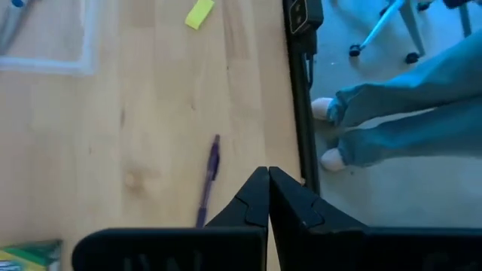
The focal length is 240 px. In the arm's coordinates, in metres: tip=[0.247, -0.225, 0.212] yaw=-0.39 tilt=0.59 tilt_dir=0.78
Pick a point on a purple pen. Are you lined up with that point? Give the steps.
Purple pen: pixel (209, 177)
Going straight down, the gripper lands at: (208, 183)
Offset right in the image ≈ 0.001 m
Offset up in the image ≈ 0.008 m
Image right, in the arm's axes = (cos(yaw), sin(yaw)) = (cos(-0.39), sin(-0.39)) = (0.925, -0.380)
Image up, in the arm's axes = (-sin(yaw), cos(yaw)) = (0.380, 0.925)
Move = offset right · image right + offset up · image up = 0.001 · (0.925, -0.380) + 0.008 · (0.380, 0.925) = (0.004, 0.007) m
Goal = tip + move = (0.247, -0.225) + (0.004, 0.007) = (0.251, -0.218) m
Length of the move = √(0.004² + 0.007²) = 0.008 m
Lined up (within 0.02 m)? 0.008 < 0.02, so yes
